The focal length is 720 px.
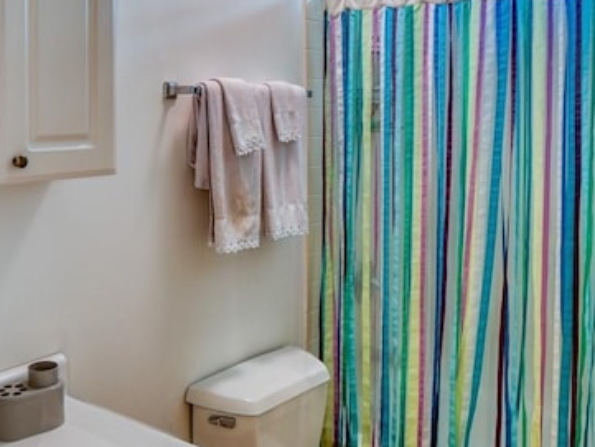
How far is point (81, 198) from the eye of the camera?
1.53 meters

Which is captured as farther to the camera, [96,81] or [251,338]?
[251,338]

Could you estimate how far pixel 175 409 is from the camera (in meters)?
1.83

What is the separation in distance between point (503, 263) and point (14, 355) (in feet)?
4.23

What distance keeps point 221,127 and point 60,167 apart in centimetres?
59

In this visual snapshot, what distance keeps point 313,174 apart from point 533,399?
909 millimetres

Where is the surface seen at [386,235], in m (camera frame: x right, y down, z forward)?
(0.26, 0.03, 2.19)

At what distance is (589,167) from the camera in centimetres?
189

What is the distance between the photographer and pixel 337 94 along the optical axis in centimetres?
225

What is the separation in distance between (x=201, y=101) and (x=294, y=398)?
828mm

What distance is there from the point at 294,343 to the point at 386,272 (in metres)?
0.39

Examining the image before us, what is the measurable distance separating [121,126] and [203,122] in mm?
228

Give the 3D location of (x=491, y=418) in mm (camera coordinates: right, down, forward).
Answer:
(545, 550, 2105)

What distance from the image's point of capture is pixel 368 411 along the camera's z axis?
2.28m

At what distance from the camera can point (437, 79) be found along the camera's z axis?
2.08 meters

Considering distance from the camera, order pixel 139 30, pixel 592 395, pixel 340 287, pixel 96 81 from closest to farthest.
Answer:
pixel 96 81 < pixel 139 30 < pixel 592 395 < pixel 340 287

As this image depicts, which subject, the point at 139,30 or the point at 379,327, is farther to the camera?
the point at 379,327

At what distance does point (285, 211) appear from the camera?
201cm

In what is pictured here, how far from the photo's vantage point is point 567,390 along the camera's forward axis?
1954mm

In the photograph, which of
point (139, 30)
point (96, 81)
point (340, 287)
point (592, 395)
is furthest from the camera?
point (340, 287)

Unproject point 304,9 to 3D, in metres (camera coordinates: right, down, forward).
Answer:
(0.02, -0.68, 2.30)

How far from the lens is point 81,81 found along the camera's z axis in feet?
4.21

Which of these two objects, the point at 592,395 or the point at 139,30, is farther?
the point at 592,395
